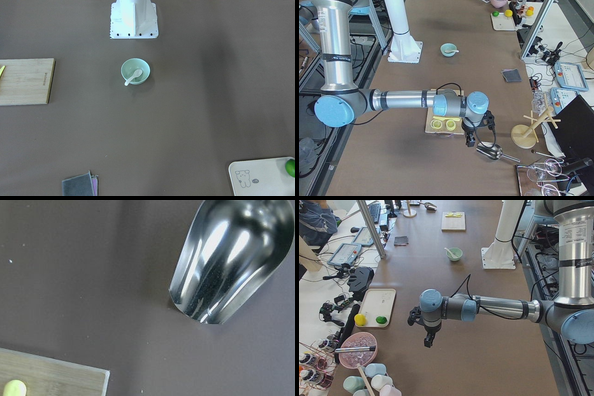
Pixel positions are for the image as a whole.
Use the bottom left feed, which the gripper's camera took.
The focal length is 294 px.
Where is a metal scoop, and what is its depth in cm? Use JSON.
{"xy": [232, 248], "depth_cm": 30.1}
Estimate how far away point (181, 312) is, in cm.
32.8
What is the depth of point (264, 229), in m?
0.30
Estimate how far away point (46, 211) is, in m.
0.33
